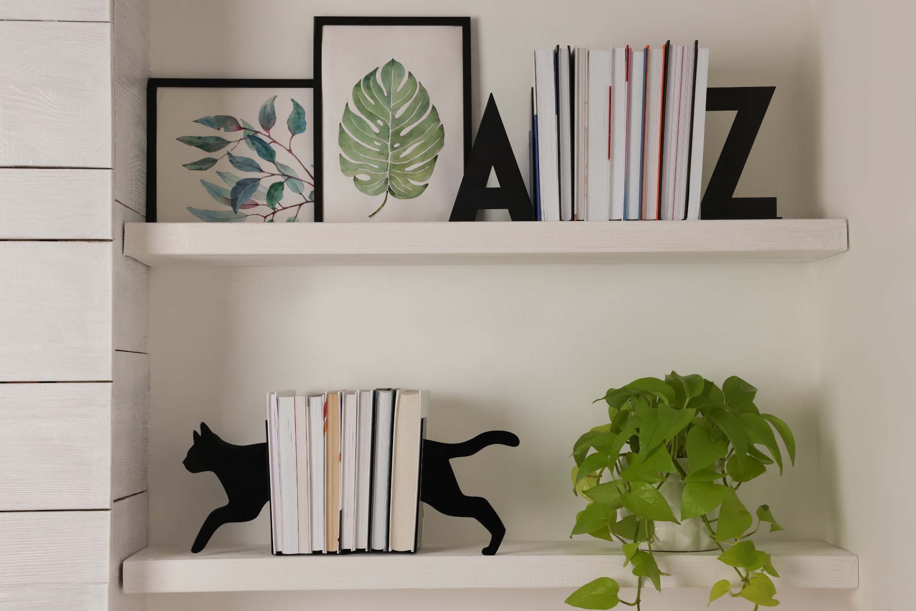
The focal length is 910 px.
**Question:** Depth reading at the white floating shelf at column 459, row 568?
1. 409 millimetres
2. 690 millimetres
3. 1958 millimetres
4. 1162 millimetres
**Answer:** 4

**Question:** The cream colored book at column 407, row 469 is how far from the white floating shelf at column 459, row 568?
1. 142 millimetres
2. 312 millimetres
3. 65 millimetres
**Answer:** 1

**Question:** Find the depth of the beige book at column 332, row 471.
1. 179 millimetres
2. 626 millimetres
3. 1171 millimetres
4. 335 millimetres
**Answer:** 3

